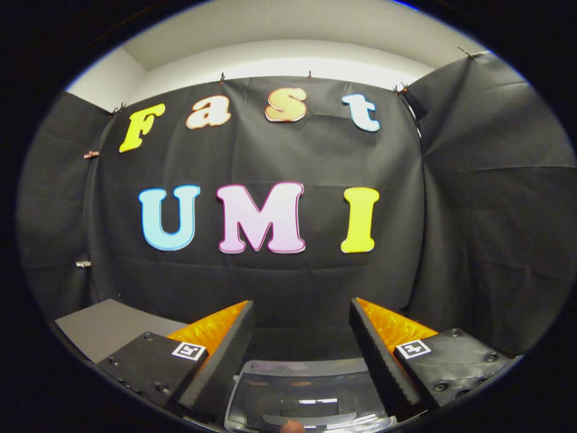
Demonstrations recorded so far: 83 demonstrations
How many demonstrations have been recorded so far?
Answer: So far, 83 demonstrations have been recorded.
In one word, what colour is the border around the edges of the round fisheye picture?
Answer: Black
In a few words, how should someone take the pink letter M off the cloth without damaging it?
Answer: Peel it off gently.
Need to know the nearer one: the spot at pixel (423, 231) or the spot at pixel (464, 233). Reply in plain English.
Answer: The spot at pixel (464, 233) is the nearer one.
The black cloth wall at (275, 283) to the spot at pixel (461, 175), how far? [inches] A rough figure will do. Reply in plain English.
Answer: 32 in
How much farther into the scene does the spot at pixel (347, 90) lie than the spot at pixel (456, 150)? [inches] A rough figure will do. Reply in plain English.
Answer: About 6 in further away.
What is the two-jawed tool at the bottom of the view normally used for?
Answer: It is used for gripping and picking up objects.
